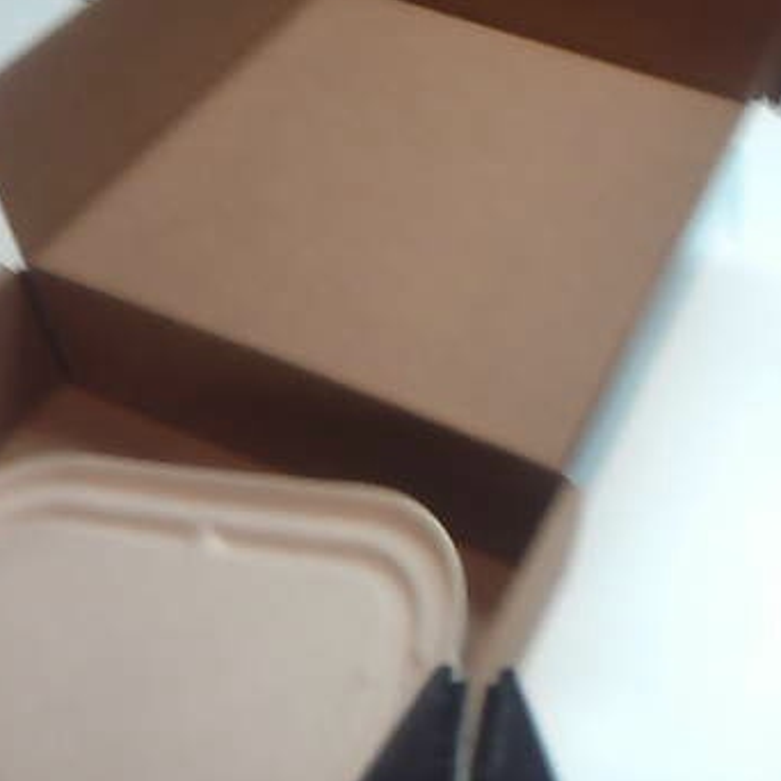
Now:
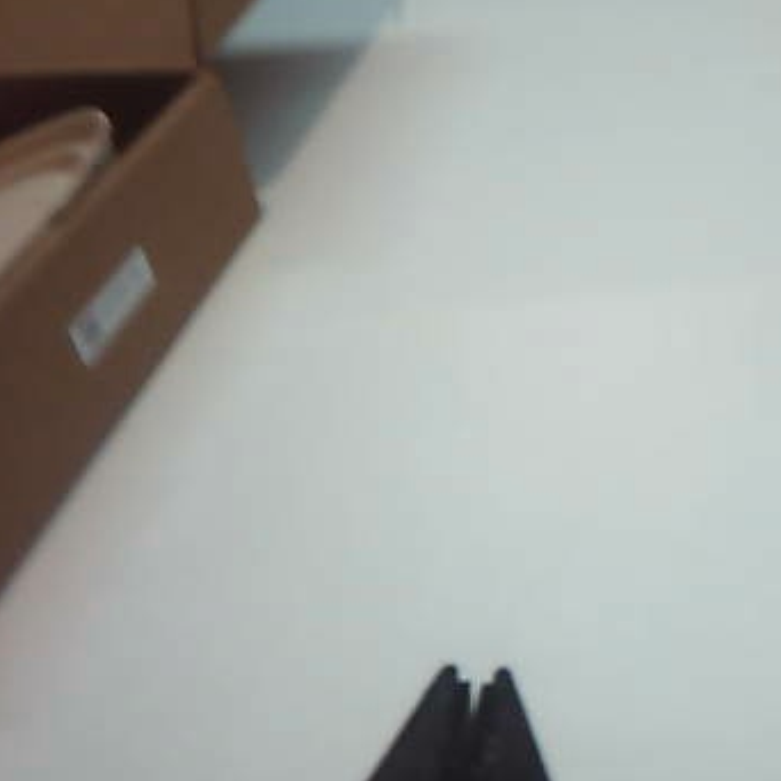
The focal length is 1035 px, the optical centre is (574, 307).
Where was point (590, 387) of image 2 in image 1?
out of view
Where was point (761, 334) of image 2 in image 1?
out of view
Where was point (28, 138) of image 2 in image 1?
[350, 499]
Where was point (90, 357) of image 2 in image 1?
out of view
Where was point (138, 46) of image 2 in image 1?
[493, 382]
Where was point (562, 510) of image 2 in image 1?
out of view
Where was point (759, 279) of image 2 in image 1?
out of view
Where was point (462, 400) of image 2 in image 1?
out of view
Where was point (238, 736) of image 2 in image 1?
out of view
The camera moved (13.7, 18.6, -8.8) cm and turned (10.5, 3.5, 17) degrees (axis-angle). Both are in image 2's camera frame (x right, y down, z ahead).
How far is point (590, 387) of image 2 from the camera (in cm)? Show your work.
In image 1: out of view, so can't triangulate
Depth by eye ≈ 31.2 cm
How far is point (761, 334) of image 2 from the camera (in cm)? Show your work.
In image 1: out of view, so can't triangulate
Depth by eye ≈ 32.2 cm
